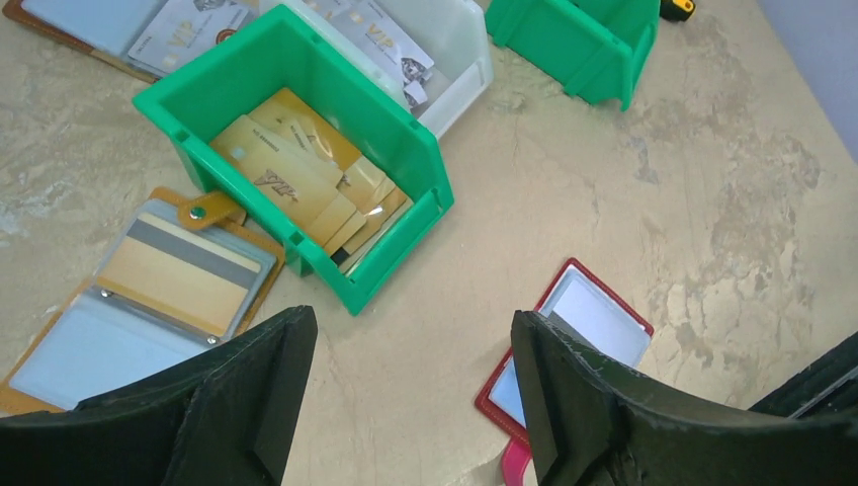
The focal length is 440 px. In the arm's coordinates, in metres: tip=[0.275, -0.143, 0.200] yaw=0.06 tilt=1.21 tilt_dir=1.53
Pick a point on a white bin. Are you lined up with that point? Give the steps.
White bin: pixel (442, 22)
Going straight down, the gripper lands at: (355, 365)
Gap right in the image ≈ 0.051 m
Gap up in the image ≈ 0.285 m
Image right, in the arm's axes = (cos(yaw), sin(yaw)) = (cos(0.06), sin(0.06)) = (0.998, 0.060)
Image up, in the arm's axes = (-sin(yaw), cos(yaw)) = (-0.060, 0.998)
Move = gap right × image right + gap up × image up = 0.051 × (0.998, 0.060) + 0.285 × (-0.060, 0.998) = (0.034, 0.287) m
Target = tip + move = (0.275, -0.143) + (0.034, 0.287) = (0.309, 0.144) m
Distance to move = √(0.034² + 0.287²) = 0.289 m
Lined up (within 0.02 m)? 0.289 ≥ 0.02, so no
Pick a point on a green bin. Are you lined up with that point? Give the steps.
Green bin: pixel (275, 56)
Going straight down, the gripper lands at: (355, 365)
Gap right in the image ≈ -0.078 m
Gap up in the image ≈ 0.210 m
Image right, in the arm's axes = (cos(yaw), sin(yaw)) = (cos(0.06), sin(0.06)) = (0.998, 0.060)
Image up, in the arm's axes = (-sin(yaw), cos(yaw)) = (-0.060, 0.998)
Move = gap right × image right + gap up × image up = -0.078 × (0.998, 0.060) + 0.210 × (-0.060, 0.998) = (-0.090, 0.205) m
Target = tip + move = (0.275, -0.143) + (-0.090, 0.205) = (0.185, 0.062) m
Distance to move = √((-0.090)² + 0.205²) = 0.224 m
Lined up (within 0.02 m)? 0.224 ≥ 0.02, so no
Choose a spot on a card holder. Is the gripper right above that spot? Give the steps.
Card holder: pixel (174, 293)
Going straight down, the gripper lands at: (355, 365)
Gap right in the image ≈ -0.122 m
Gap up in the image ≈ 0.041 m
Image right, in the arm's axes = (cos(yaw), sin(yaw)) = (cos(0.06), sin(0.06)) = (0.998, 0.060)
Image up, in the arm's axes = (-sin(yaw), cos(yaw)) = (-0.060, 0.998)
Move = gap right × image right + gap up × image up = -0.122 × (0.998, 0.060) + 0.041 × (-0.060, 0.998) = (-0.124, 0.034) m
Target = tip + move = (0.275, -0.143) + (-0.124, 0.034) = (0.151, -0.109) m
Distance to move = √((-0.124)² + 0.034²) = 0.129 m
Lined up (within 0.02 m)? 0.129 ≥ 0.02, so no
